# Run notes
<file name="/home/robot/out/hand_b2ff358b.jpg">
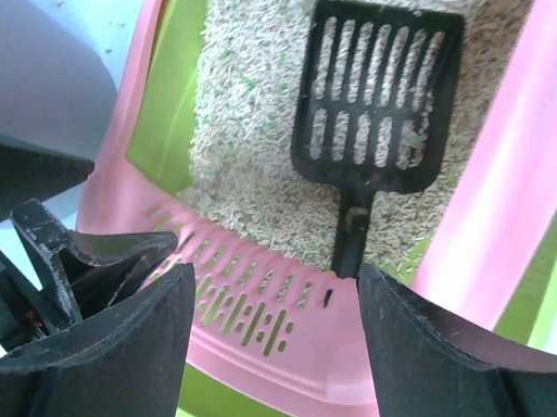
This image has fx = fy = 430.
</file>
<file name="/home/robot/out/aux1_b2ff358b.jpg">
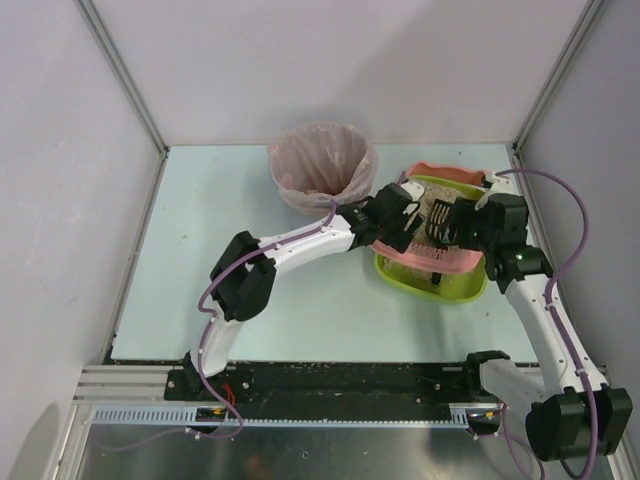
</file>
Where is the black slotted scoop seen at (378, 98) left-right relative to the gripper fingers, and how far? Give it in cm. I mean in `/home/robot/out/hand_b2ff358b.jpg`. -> Right by 7.0 centimeters
